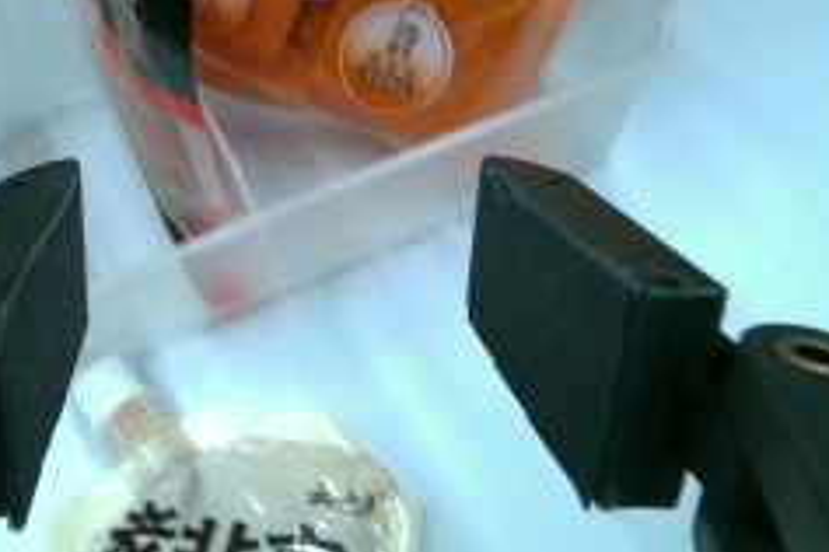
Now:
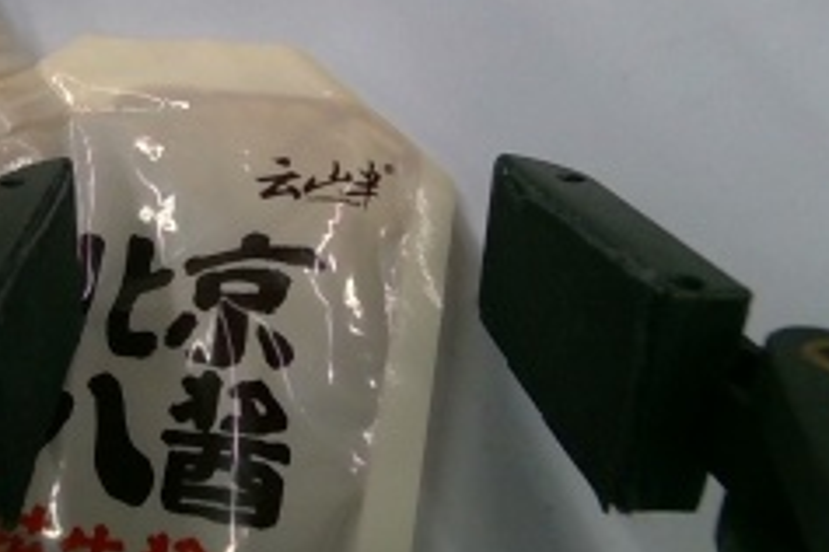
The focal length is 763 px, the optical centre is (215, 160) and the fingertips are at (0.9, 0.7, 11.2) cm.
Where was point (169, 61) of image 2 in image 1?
[255, 420]
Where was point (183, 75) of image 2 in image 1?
[264, 429]
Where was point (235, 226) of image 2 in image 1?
[295, 521]
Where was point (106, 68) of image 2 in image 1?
[220, 423]
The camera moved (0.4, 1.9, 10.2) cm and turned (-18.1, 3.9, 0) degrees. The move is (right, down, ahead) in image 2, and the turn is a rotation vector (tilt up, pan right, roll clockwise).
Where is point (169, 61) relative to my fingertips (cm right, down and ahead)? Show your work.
Match in image 1: (255, 420)
Lens distortion: small
Corrected for the turn = (255, 420) rotated by (18.1, -3.9, 0) degrees = (202, 169)
Shift in y = 169 - 61 = 108 px
Pixels from centre = 169 - 160 = 9 px
Depth = (focal length * move down - pixels from centre * move ahead) / shift = (763 * 1.9 - 9 * 10.2) / 108 = (1449.7 - 91.8) / 108 = 1357.9 / 108 = 12.6 cm
Right of the camera = (x - centre x) * depth / focal length = (169 - 215) * 12.6 / 763 = -0.8 cm
Down from the camera = (y - centre y) * depth / focal length = (61 - 160) * 12.6 / 763 = -1.6 cm
From the fingertips = (right, down, depth) - fingertips = (-0.8, -1.6, 12.6) - (0.9, 0.7, 11.2) = (-1.7, -2.3, 1.4) cm
Between the fingers? no
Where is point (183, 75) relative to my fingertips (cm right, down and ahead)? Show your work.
Match in image 1: (264, 429)
Lens distortion: small
Corrected for the turn = (264, 429) rotated by (18.1, -3.9, 0) degrees = (210, 177)
Shift in y = 177 - 75 = 102 px
Pixels from centre = 177 - 160 = 17 px
Depth = (focal length * move down - pixels from centre * move ahead) / shift = (763 * 1.9 - 17 * 10.2) / 102 = (1449.7 - 173.4) / 102 = 1276.3 / 102 = 12.5 cm
Right of the camera = (x - centre x) * depth / focal length = (183 - 215) * 12.5 / 763 = -0.5 cm
Down from the camera = (y - centre y) * depth / focal length = (75 - 160) * 12.5 / 763 = -1.4 cm
From the fingertips = (right, down, depth) - fingertips = (-0.5, -1.4, 12.5) - (0.9, 0.7, 11.2) = (-1.4, -2.1, 1.3) cm
Between the fingers? no
